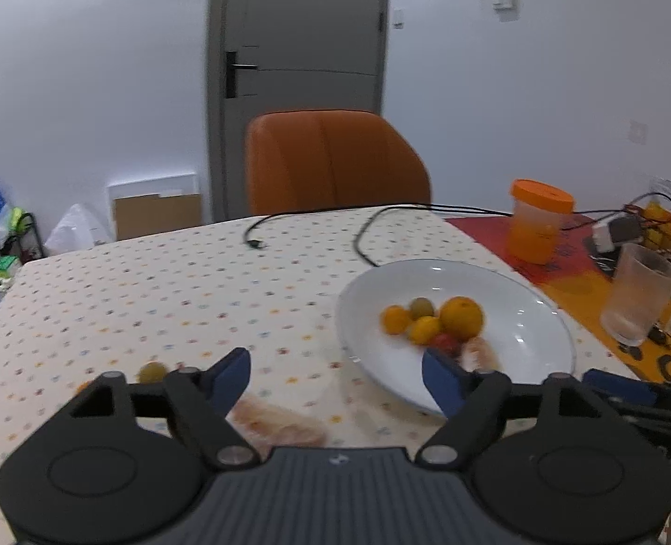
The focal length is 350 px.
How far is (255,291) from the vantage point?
0.36 metres

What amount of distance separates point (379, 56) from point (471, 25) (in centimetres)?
67.8

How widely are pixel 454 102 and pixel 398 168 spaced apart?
642mm

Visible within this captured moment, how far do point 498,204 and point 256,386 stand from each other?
1.08m

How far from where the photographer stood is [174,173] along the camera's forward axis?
1.50 m

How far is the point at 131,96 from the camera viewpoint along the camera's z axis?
48.90 inches

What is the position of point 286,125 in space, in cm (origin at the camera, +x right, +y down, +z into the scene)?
(-9.7, -29.0, 64.0)

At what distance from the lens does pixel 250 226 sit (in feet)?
1.62

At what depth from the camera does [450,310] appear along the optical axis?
0.29 m

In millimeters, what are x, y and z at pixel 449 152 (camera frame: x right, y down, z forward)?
(450, -475, 1266)

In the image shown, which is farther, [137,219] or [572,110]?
[137,219]

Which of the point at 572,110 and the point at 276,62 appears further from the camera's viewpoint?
the point at 276,62

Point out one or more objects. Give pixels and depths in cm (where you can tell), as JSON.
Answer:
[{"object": "white plate", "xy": [519, 295], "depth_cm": 31.8}, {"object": "green fruit", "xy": [151, 371], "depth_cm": 22.6}, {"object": "small red fruit", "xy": [444, 342]}, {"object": "dotted tablecloth", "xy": [154, 286], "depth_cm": 35.9}, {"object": "orange chair", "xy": [336, 159], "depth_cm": 73.5}]

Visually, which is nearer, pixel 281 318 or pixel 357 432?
pixel 357 432

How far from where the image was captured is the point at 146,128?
4.416 feet

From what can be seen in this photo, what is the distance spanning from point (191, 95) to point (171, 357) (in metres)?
1.49

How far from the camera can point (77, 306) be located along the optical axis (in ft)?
1.03

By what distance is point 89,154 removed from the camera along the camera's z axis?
1.28 m
